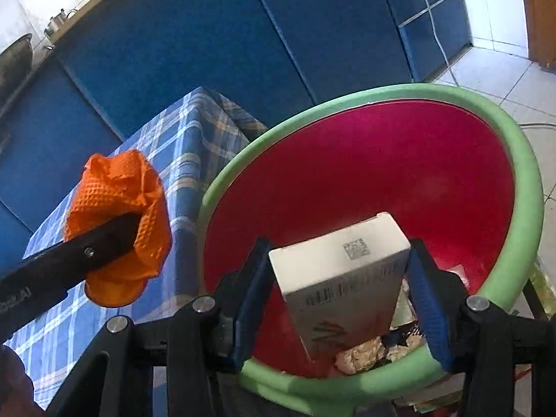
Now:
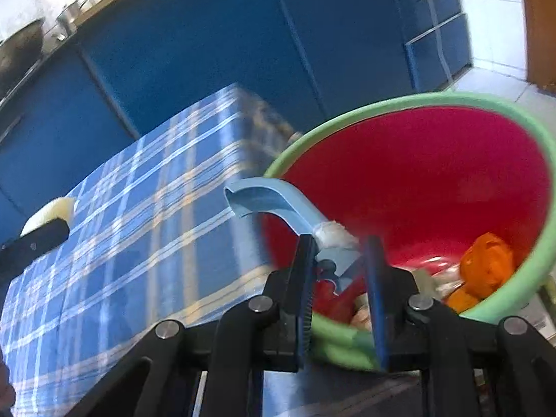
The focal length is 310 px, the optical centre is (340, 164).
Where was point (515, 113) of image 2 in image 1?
[475, 105]
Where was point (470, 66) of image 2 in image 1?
[470, 46]
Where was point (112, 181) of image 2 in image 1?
hidden
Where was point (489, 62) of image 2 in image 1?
[489, 41]
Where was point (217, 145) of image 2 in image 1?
[170, 158]
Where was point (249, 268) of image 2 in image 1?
[169, 296]
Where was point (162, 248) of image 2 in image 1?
hidden
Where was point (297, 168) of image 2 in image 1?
[244, 178]
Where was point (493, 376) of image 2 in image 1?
on the gripper
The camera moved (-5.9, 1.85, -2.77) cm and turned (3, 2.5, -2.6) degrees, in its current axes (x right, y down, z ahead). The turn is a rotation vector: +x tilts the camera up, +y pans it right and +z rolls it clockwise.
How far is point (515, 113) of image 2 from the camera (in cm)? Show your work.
Same point in image 1: (475, 105)
Lens distortion: too large to triangulate
Estimated depth ≈ 22.4 cm
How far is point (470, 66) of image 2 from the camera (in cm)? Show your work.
Same point in image 1: (470, 46)
Lens distortion: too large to triangulate
Estimated depth ≈ 129.8 cm
